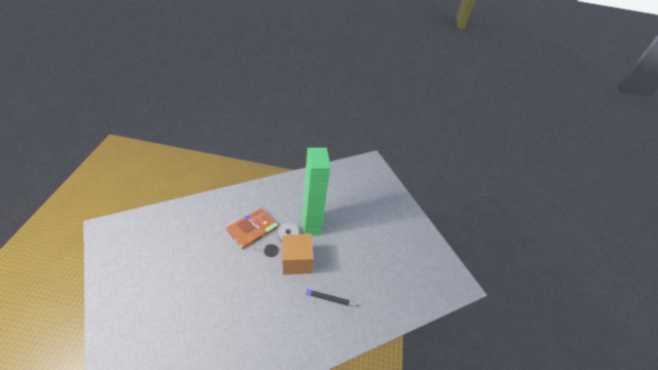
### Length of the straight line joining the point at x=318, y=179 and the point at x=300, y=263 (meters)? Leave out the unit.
0.161

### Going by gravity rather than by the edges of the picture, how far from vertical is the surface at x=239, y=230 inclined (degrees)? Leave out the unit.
89

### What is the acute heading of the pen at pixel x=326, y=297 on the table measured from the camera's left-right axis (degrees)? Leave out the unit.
13

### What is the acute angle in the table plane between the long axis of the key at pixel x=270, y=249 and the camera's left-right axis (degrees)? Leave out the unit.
8

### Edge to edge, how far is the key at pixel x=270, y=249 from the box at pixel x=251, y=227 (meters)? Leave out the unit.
0.007

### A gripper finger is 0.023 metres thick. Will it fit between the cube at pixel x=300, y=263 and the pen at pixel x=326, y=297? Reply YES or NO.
YES

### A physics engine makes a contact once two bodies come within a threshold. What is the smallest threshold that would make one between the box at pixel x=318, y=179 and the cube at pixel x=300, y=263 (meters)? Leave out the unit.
0.031

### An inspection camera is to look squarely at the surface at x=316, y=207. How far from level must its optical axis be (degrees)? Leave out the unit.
0

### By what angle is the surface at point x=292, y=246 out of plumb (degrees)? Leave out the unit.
90

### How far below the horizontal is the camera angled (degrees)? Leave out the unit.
47

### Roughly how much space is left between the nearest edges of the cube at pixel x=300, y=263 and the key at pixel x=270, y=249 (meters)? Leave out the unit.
0.007

